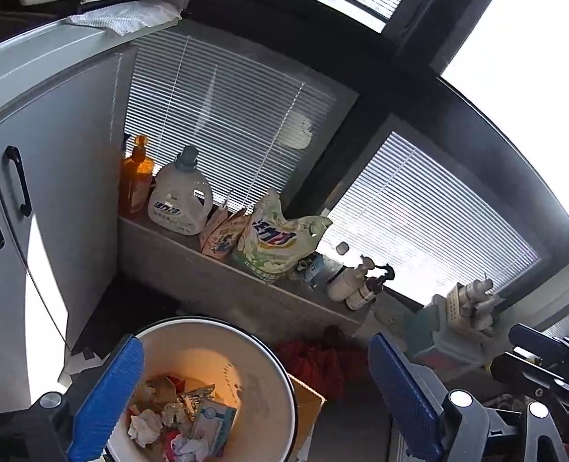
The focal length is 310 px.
Of the point at (179, 14) and the point at (423, 268), the one with the larger depth is the point at (423, 268).
From the camera's viewpoint, the farther of the point at (396, 205) and the point at (138, 22) is the point at (396, 205).
When the bin @ (270, 384) and the point at (493, 178) are compared by camera distance, the farther is the point at (493, 178).
The depth of the point at (324, 115) is 24.9 in.
The distance from the camera to the point at (387, 262) comes out to 34.9 in.
The real-world distance between the bin @ (270, 384) and the point at (179, 14) is approximately 25.0 in.
